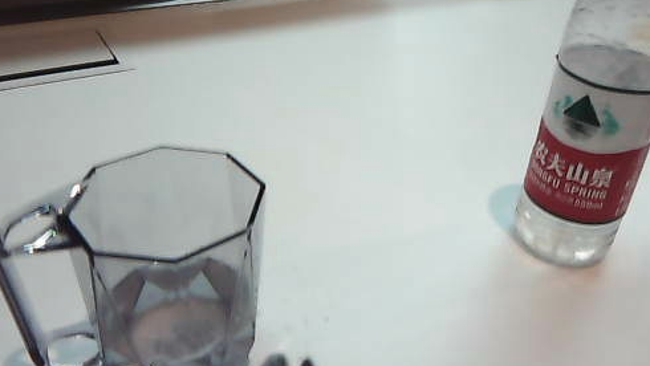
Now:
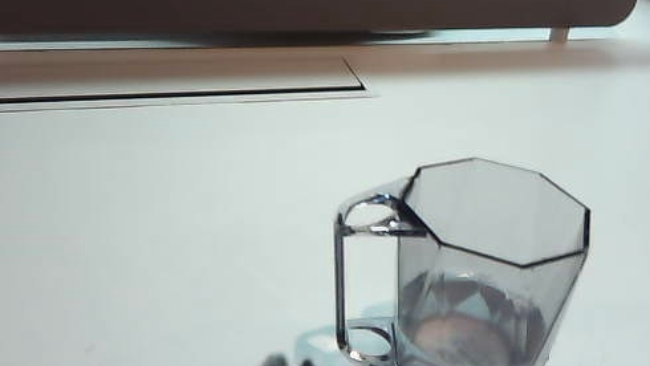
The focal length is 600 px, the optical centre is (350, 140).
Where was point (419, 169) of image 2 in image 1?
[94, 168]
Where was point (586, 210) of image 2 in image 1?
[262, 186]
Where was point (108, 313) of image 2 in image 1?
out of view
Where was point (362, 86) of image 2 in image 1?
[116, 60]
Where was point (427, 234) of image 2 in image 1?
[82, 244]
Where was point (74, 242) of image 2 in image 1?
out of view
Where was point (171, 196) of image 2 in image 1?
out of view
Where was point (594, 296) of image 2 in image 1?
[328, 247]
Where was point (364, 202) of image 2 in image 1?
[30, 214]
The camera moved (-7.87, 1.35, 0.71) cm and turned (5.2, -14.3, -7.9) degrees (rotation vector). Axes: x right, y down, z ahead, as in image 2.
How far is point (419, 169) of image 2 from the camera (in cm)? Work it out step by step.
Match in image 1: (94, 168)
Lens distortion: small
Without the rotation = (94, 168) rotated by (-5.2, 14.3, 7.9) degrees = (251, 196)
Parallax in x = 251 - 419 = -168 px
Pixels from centre = 251 - 350 = -99 px
Depth = (focal length × move right - pixels from centre × move ahead) / parallax = (600 × (-7.87) - (-99) × 0.71) / (-168) = (-4722 - (-70.29)) / (-168) = -4651.71 / (-168) = 27.7 cm
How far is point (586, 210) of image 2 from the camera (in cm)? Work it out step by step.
Match in image 1: (262, 186)
Lens distortion: small
Without the rotation = (262, 186) rotated by (-5.2, 14.3, 7.9) degrees = (403, 239)
Parallax in x = 403 - 586 = -183 px
Pixels from centre = 403 - 350 = 53 px
Depth = (focal length × move right - pixels from centre × move ahead) / parallax = (600 × (-7.87) - 53 × 0.71) / (-183) = (-4722 - 37.63) / (-183) = -4759.63 / (-183) = 26.0 cm
